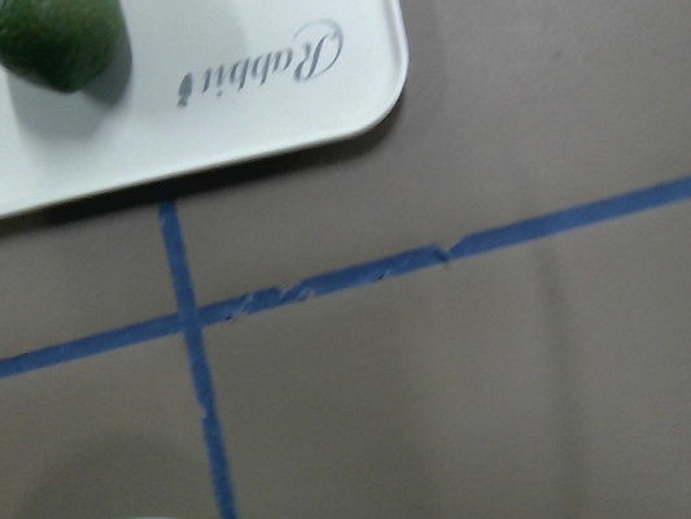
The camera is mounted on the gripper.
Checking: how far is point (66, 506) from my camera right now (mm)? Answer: 298 mm.
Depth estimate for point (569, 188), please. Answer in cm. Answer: 26.7 cm.
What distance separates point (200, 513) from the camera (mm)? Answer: 287 mm.
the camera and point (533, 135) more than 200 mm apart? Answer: Yes.
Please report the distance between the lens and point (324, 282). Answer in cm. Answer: 28.2 cm.
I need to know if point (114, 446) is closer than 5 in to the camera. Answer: No.
